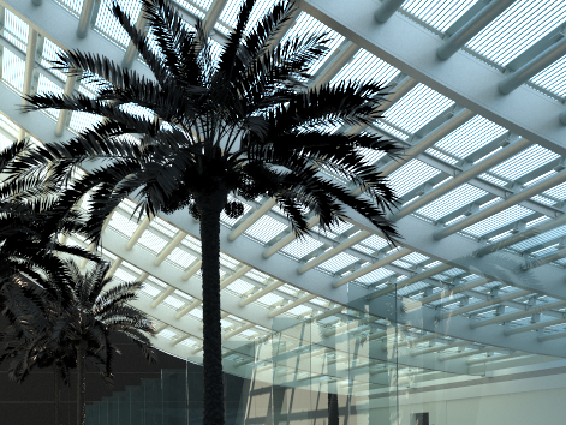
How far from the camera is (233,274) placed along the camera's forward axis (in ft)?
95.1

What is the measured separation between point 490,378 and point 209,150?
20.4ft

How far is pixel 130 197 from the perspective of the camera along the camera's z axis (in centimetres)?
2555

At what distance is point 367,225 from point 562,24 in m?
7.49

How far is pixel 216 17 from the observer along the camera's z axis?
16.5m

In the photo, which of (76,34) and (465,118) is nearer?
(465,118)

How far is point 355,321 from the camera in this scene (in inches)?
413

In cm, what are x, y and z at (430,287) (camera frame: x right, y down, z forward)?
(136, 70, 987)

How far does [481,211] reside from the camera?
62.0 feet

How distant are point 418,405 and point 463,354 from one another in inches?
41.0

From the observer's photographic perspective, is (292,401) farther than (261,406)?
No

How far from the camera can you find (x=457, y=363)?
9213 millimetres

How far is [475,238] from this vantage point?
21302 mm

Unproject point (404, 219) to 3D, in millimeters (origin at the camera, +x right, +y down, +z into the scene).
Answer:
(2313, 167, 20682)

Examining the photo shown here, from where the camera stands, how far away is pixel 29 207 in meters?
18.2

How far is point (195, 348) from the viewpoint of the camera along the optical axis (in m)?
43.0

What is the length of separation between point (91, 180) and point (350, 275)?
12.1 metres

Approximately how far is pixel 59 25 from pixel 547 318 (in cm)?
1383

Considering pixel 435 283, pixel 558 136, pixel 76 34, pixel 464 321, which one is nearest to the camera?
pixel 464 321

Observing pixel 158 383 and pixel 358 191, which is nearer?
pixel 358 191

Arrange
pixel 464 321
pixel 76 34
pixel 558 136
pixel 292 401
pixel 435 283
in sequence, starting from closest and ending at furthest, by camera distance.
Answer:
pixel 464 321 < pixel 435 283 < pixel 292 401 < pixel 558 136 < pixel 76 34

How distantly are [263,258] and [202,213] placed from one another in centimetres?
1233

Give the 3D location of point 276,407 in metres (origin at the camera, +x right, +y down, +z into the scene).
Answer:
(-0.06, 2.42, 12.98)
